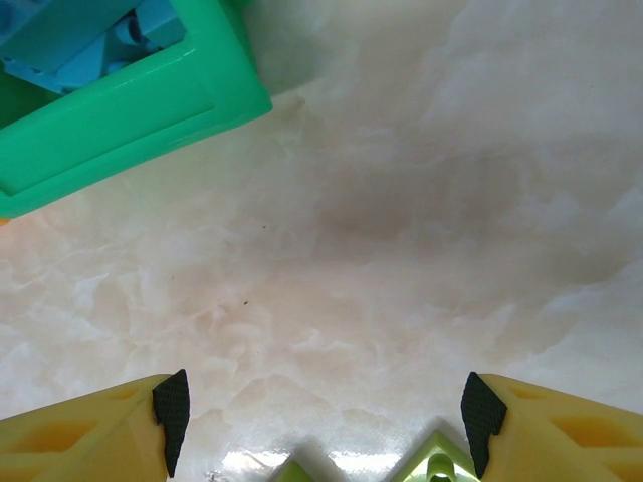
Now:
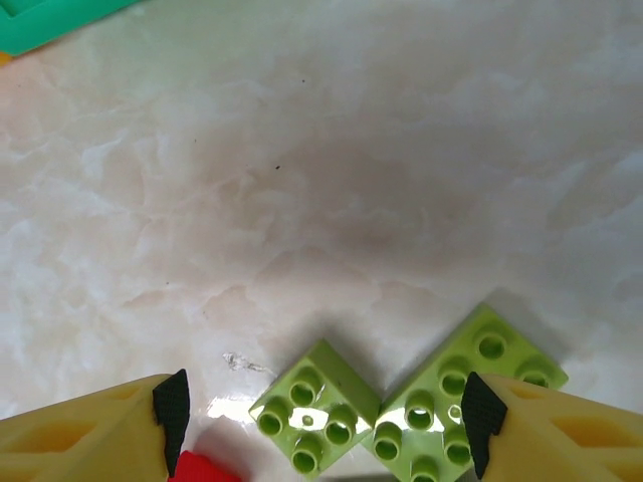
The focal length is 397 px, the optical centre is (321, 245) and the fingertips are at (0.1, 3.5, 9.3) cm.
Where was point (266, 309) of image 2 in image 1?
[242, 432]
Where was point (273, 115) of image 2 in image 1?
[239, 256]
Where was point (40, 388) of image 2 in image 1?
out of view
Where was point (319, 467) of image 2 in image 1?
out of view
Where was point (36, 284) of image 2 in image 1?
[35, 403]
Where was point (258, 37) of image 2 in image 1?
[223, 188]
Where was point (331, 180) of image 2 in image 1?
[293, 315]
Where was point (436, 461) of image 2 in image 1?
out of view
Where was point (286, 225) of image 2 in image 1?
[256, 355]
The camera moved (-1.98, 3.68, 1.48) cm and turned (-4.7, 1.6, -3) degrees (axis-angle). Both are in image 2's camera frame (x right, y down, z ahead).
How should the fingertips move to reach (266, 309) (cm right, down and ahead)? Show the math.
Same point in image 1: (242, 432)
Lens distortion: small
Corrected for the turn = (242, 432) rotated by (4.7, -1.6, 3) degrees = (225, 390)
Parallax in y = 390 − 309 = 81 px
Pixels from centre = 390 − 245 = 145 px
Depth = (focal length × move down − pixels from centre × move ahead) / parallax = (397 × 3.68 − 145 × 1.48) / 81 = (1460.96 − 214.6) / 81 = 1246.36 / 81 = 15.4 cm
Right of the camera = (x − centre x) × depth / focal length = (266 − 321) × 15.4 / 397 = -2.1 cm
Down from the camera = (y − centre y) × depth / focal length = (309 − 245) × 15.4 / 397 = 2.5 cm
Offset = (right, down, depth) − fingertips = (-2.1, 2.5, 15.4) − (0.1, 3.5, 9.3) = (-2.2, -1.0, 6.1) cm
Between the fingers? no
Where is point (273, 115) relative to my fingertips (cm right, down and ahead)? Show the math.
Same point in image 1: (239, 256)
Lens distortion: small
Corrected for the turn = (239, 256) rotated by (4.7, -1.6, 3) degrees = (228, 219)
Parallax in y = 219 − 115 = 104 px
Pixels from centre = 219 − 245 = -26 px
Depth = (focal length × move down − pixels from centre × move ahead) / parallax = (397 × 3.68 − (-26) × 1.48) / 104 = (1460.96 − (-38.48)) / 104 = 1499.44 / 104 = 14.4 cm
Right of the camera = (x − centre x) × depth / focal length = (273 − 321) × 14.4 / 397 = -1.7 cm
Down from the camera = (y − centre y) × depth / focal length = (115 − 245) × 14.4 / 397 = -4.7 cm
Offset = (right, down, depth) − fingertips = (-1.7, -4.7, 14.4) − (0.1, 3.5, 9.3) = (-1.8, -8.2, 5.1) cm
Between the fingers? no
